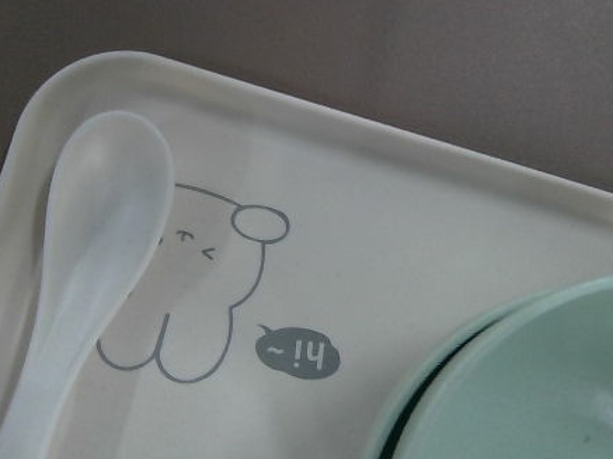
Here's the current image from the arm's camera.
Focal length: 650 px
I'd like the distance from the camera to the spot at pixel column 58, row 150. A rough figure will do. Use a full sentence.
The camera's distance to the spot at pixel column 58, row 150 comes out to 8 inches.

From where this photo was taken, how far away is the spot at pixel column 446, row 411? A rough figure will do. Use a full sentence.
From the lens, the spot at pixel column 446, row 411 is about 7 inches away.

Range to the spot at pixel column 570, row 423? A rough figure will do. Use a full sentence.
Looking through the camera, the spot at pixel column 570, row 423 is about 8 inches away.

